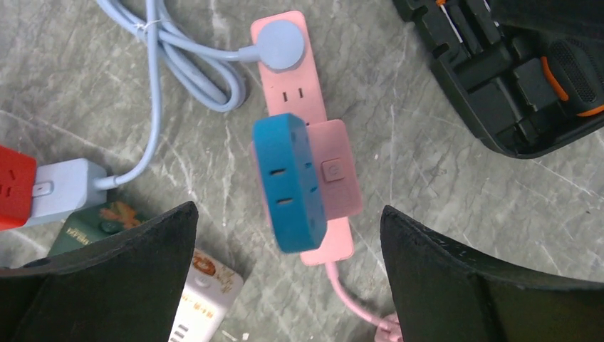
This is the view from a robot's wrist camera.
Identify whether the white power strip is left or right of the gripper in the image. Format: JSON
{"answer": "left"}

